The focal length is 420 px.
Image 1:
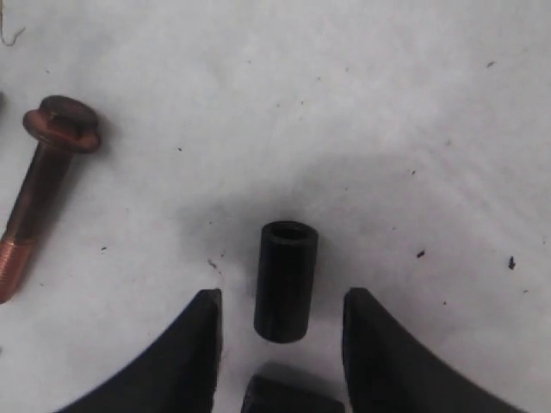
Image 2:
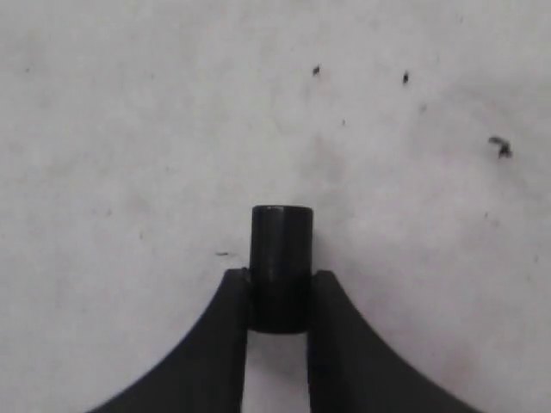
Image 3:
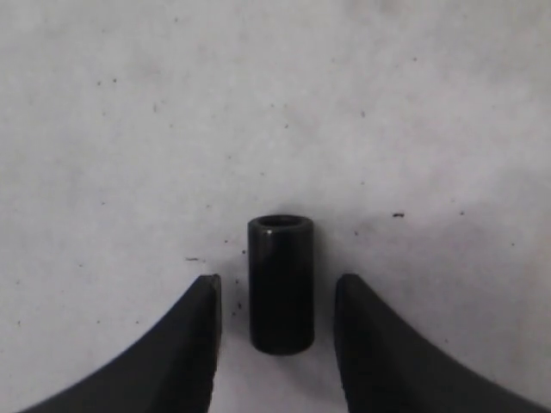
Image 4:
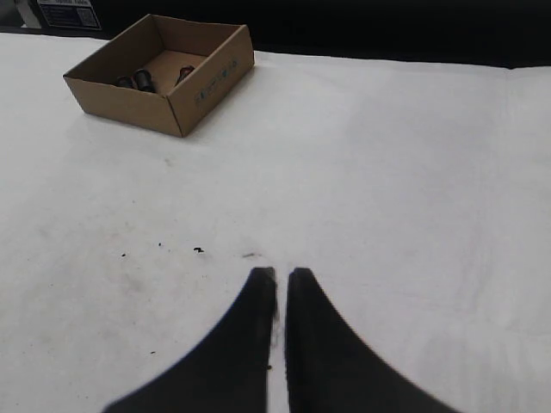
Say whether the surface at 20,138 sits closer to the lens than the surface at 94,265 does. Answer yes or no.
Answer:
no
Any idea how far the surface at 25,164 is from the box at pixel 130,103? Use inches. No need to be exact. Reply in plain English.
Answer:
My estimate is 5 in.
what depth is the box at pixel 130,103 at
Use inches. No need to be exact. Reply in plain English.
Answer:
Somewhere near 17 in.
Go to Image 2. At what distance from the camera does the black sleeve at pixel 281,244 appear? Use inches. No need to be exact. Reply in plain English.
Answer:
Depth: 5 in.
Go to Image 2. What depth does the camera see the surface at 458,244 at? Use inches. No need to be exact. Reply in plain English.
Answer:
About 5 in from the camera.
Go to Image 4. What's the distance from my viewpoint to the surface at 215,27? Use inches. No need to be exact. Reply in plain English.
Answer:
Close to 22 in.
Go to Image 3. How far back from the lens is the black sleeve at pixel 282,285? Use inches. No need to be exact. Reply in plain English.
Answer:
I'd say 4 in.
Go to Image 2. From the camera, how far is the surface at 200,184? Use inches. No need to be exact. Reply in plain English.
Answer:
6 in, roughly.
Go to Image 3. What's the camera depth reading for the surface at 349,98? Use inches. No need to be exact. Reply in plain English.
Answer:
That's 4 in.
